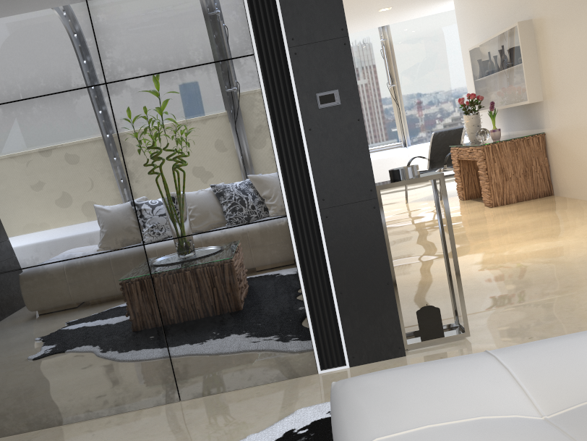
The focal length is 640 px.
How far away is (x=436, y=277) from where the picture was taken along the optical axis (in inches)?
127

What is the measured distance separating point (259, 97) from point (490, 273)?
2345 mm

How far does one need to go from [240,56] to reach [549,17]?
16.5 feet

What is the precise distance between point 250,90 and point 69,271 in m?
1.24

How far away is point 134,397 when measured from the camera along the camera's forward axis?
10.5ft

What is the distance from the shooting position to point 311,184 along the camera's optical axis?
311 centimetres

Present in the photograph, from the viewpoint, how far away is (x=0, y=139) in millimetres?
3057

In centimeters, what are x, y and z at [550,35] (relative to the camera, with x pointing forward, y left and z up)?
(691, -276, 198)

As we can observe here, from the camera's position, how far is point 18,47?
3015 millimetres

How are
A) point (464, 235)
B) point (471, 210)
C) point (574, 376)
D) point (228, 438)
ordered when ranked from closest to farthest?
point (574, 376) < point (228, 438) < point (464, 235) < point (471, 210)

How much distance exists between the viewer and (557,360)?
1578 millimetres

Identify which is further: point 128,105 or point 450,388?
point 128,105

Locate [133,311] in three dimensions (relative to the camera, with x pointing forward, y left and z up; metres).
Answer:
(3.16, 0.79, -0.45)

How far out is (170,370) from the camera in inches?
126

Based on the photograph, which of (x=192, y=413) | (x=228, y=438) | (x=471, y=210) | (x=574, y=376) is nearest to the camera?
(x=574, y=376)

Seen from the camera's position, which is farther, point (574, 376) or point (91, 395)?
point (91, 395)

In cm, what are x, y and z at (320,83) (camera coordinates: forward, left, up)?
(306, -13, 65)

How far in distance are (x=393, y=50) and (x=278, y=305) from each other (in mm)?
10156

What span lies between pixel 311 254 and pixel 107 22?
4.74 ft

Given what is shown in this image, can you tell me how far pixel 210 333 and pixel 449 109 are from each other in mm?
10587

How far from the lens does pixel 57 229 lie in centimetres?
311

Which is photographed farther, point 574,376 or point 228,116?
point 228,116

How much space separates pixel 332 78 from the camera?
3.06 meters
